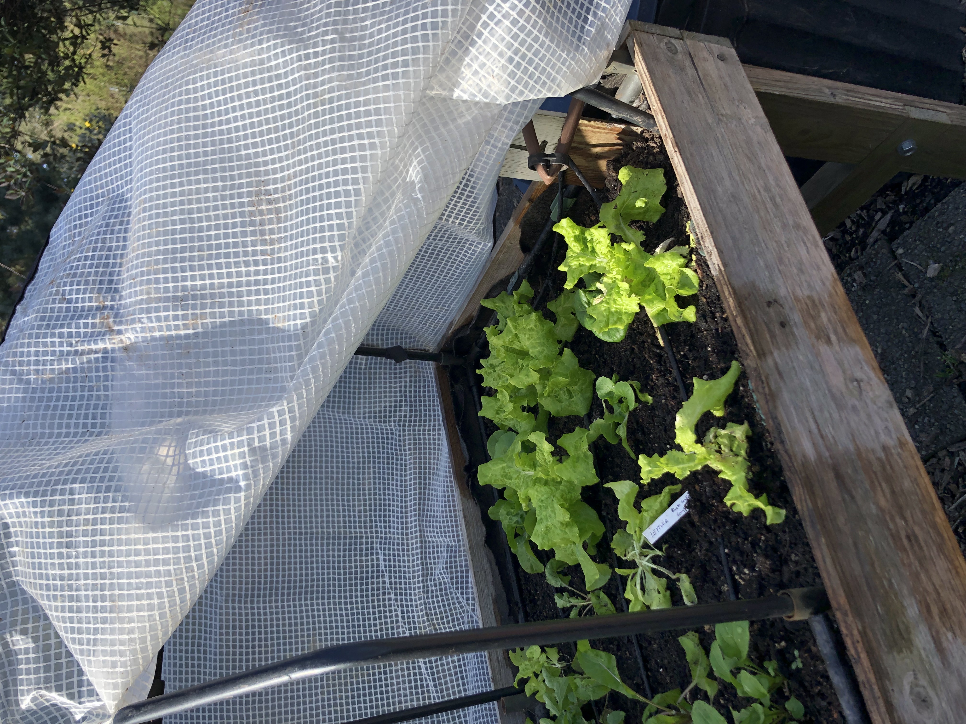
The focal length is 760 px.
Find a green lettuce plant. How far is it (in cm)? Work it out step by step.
Position in the image: (713, 447)
Edges: (693, 379), (746, 515)
Span in pixels = √((746 − 693)² + (515 − 379)²) = 146 px
True span ≈ 15.0 cm
Distance = focal length × true span ÷ span in pixels = 760 × 15.0 ÷ 146 = 78.1 cm
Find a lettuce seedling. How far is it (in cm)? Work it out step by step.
Position in the image: (547, 497)
Edges: (508, 432), (597, 588)
Span in pixels = √((597 − 508)² + (588 − 432)²) = 180 px
True span ≈ 23.8 cm
Distance = focal length × true span ÷ span in pixels = 760 × 23.8 ÷ 180 = 100.5 cm
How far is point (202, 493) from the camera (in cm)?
76.4
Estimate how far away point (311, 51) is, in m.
0.776
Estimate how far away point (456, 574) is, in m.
1.191
